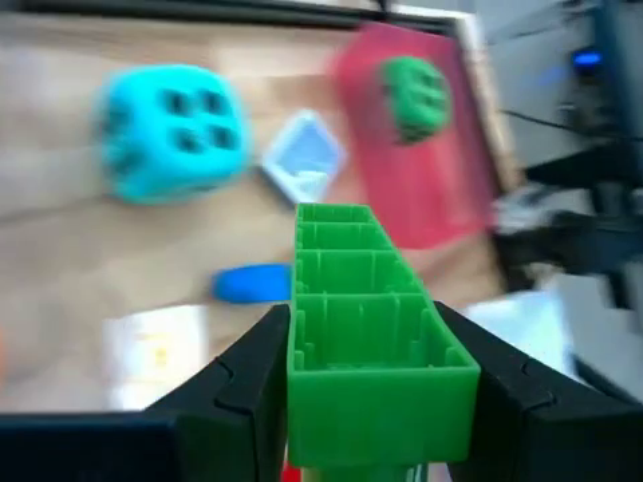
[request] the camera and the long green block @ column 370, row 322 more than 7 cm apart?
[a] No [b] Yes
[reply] b
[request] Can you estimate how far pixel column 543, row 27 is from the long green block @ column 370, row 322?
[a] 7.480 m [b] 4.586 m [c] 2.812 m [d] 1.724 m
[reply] d
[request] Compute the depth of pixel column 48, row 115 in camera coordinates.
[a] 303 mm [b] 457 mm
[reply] a
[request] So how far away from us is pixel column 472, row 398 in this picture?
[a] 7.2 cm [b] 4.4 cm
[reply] a
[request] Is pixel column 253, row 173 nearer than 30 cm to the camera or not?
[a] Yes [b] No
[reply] b
